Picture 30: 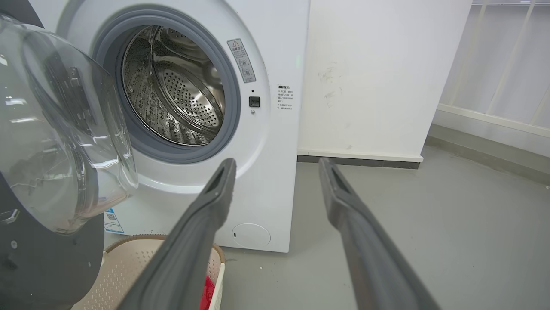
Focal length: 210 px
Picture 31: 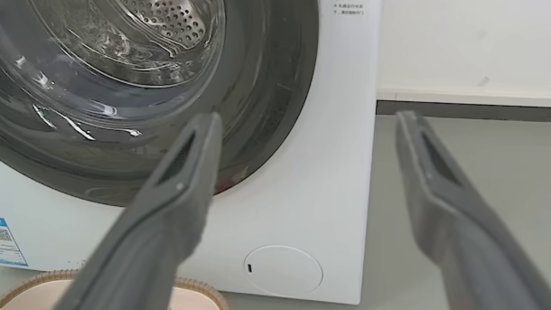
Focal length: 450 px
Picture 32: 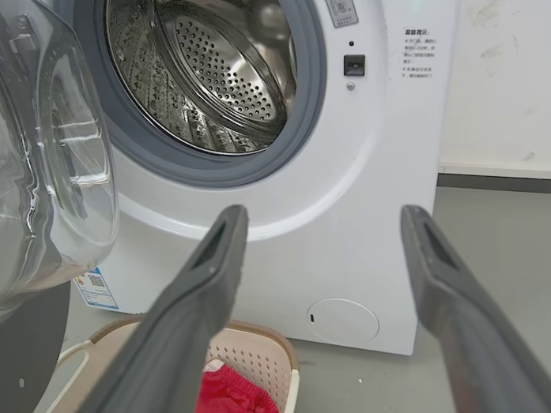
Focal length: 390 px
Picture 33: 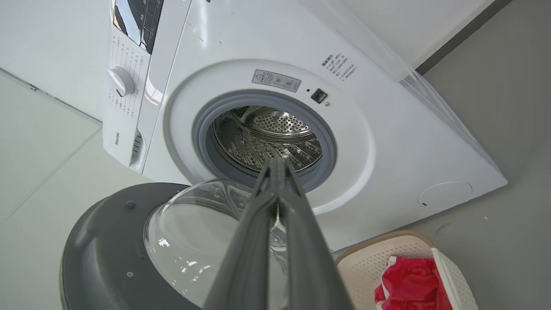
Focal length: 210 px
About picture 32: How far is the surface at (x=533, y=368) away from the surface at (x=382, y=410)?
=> Close to 60.5 centimetres.
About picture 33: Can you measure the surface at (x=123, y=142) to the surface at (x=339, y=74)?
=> Estimated: 55.1 centimetres.
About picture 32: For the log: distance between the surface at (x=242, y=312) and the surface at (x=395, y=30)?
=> Just about 48.3 centimetres.
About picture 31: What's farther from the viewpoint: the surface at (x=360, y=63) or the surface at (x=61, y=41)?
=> It's the surface at (x=61, y=41).
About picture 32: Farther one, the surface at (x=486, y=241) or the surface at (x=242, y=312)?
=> The surface at (x=486, y=241), it's more distant.
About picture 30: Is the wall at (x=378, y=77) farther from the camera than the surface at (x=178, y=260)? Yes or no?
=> Yes
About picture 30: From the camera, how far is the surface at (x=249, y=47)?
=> Maybe 39.4 centimetres.
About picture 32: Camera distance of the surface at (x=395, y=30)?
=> It's about 35.6 centimetres away.
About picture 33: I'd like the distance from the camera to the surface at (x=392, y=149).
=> It's about 41.2 centimetres away.
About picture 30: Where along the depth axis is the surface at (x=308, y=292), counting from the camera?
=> I'd say 57.3 centimetres.
